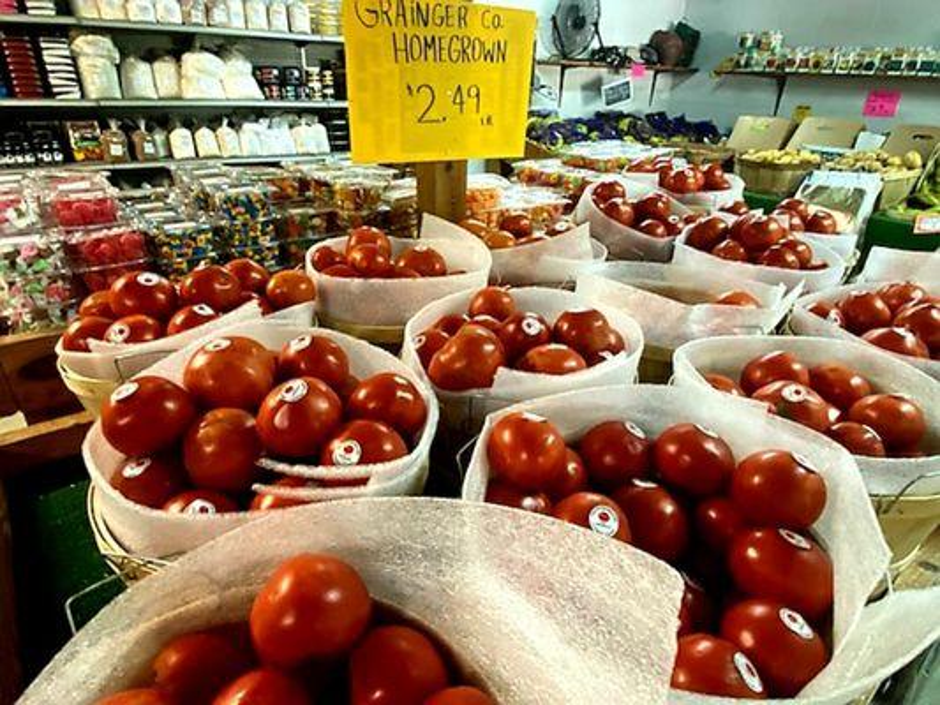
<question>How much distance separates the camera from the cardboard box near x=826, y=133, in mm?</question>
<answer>3136 mm</answer>
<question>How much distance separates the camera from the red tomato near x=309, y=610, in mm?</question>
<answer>469 mm</answer>
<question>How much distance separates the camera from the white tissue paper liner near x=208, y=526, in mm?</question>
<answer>551 mm</answer>
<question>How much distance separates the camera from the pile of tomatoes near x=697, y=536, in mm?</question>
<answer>661 mm</answer>
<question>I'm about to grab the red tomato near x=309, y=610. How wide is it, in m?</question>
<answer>0.080 m</answer>
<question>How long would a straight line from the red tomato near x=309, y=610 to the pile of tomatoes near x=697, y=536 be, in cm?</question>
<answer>35.8 cm</answer>
